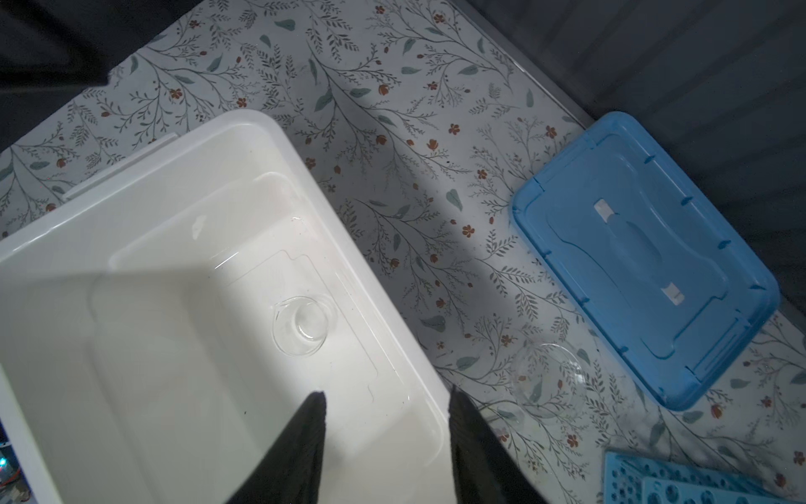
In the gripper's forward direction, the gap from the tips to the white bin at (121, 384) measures 10.7 cm.
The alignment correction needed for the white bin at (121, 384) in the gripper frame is 22.7 cm left and 12.1 cm down.
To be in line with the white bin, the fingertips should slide 22.7 cm left.
